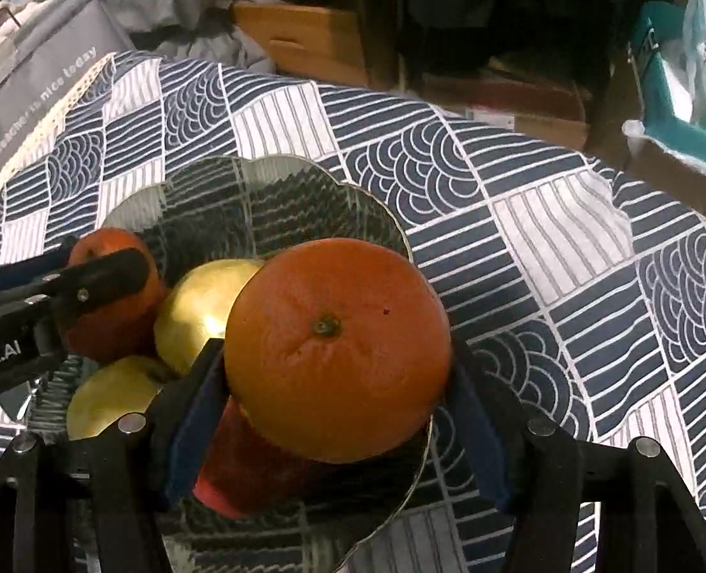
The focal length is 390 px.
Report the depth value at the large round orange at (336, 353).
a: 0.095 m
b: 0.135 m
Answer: a: 0.095 m
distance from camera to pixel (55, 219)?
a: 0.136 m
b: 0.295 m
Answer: b: 0.295 m
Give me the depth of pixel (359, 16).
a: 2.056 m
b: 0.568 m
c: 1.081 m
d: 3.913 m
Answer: b: 0.568 m
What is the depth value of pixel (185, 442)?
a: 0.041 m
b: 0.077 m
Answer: b: 0.077 m
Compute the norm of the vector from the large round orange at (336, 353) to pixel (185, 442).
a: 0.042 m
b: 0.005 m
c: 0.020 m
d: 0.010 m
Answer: a: 0.042 m
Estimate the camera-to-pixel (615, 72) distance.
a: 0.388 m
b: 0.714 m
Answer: a: 0.388 m
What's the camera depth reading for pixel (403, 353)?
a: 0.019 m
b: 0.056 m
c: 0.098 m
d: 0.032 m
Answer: c: 0.098 m
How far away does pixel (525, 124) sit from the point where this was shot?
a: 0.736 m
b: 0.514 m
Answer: b: 0.514 m
